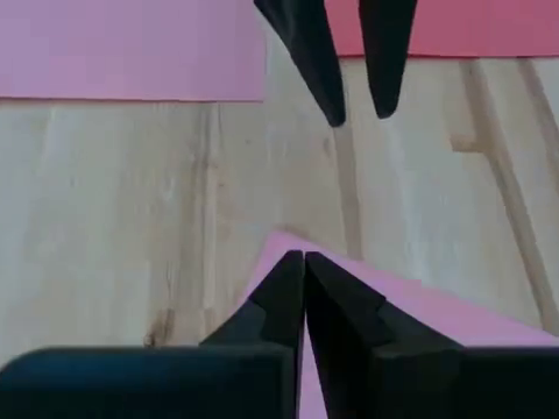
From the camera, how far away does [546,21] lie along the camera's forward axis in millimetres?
339

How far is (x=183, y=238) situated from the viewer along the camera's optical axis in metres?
0.257

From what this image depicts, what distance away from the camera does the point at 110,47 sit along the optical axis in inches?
12.45

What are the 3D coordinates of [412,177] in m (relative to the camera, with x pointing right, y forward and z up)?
(0.098, 0.278, 0.023)

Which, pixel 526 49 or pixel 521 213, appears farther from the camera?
pixel 526 49

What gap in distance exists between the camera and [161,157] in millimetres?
279

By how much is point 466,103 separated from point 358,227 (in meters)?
0.143

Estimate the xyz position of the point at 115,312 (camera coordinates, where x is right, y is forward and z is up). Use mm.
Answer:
(-104, 237, -66)

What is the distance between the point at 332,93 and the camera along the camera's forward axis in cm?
12.0

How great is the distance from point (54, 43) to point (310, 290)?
0.343 m

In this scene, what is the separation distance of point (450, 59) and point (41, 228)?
34.5 cm

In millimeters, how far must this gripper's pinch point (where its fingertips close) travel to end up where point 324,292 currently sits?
29

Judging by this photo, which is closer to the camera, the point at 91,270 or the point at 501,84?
the point at 91,270

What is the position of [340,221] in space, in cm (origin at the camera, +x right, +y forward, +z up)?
(4.2, 26.4, -0.9)

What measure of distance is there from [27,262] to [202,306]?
0.401 feet

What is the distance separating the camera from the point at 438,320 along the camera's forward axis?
0.789 ft

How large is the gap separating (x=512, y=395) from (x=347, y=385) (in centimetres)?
3.6

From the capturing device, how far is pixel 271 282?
83 millimetres

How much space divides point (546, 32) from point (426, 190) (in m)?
0.201

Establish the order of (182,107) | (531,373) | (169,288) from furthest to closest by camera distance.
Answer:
(182,107), (169,288), (531,373)

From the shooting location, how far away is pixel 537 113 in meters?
0.301

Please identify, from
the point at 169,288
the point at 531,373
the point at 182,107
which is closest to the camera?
the point at 531,373

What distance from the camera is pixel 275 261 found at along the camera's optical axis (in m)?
0.253

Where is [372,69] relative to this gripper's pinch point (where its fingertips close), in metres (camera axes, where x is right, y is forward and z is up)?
(0.023, 0.019, 0.066)

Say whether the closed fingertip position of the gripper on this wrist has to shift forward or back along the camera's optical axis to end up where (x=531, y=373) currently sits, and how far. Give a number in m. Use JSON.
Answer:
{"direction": "back", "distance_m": 0.075}

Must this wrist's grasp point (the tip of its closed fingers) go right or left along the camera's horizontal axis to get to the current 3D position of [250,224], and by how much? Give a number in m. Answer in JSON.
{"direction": "left", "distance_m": 0.028}
